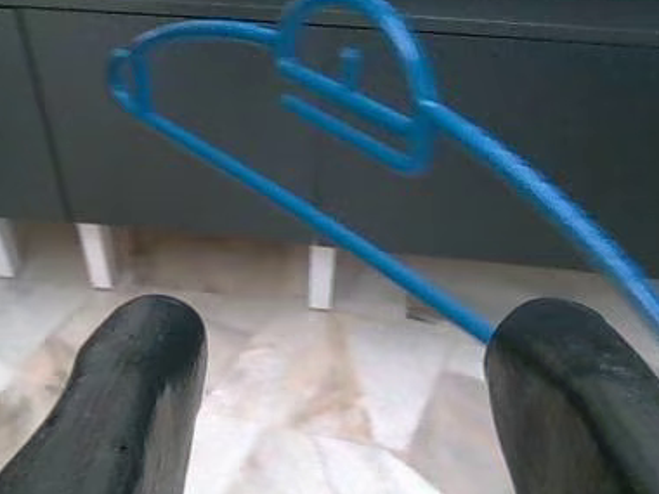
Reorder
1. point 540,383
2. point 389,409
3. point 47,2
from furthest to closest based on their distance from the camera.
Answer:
point 389,409, point 47,2, point 540,383

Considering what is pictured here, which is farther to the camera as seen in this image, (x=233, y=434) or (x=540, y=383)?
(x=233, y=434)

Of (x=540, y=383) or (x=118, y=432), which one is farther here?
(x=540, y=383)

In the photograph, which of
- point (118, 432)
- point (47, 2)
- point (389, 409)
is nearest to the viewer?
point (118, 432)

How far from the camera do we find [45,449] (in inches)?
2.53

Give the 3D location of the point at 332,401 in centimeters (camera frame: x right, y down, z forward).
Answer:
(0.4, 23.2, 102.6)

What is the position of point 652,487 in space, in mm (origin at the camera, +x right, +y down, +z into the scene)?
(29, 22, 62)

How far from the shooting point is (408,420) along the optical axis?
3.305ft

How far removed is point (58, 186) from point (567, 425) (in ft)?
3.316

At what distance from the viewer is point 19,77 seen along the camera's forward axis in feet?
2.941

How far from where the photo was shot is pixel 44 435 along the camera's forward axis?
0.228 feet

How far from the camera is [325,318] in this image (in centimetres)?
116.4

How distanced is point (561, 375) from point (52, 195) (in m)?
1.020

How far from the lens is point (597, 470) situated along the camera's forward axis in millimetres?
69

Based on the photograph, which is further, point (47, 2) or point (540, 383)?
point (47, 2)

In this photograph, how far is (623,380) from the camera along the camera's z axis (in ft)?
0.249

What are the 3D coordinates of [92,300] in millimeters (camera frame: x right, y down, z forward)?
(-408, 94, 1175)

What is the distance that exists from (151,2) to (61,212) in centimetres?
35.4

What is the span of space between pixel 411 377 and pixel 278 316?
0.247m

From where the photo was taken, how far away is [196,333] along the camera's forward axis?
106 millimetres

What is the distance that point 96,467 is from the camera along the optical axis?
6.0 cm

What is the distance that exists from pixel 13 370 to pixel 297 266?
51.1 cm

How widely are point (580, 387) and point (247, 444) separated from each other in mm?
933
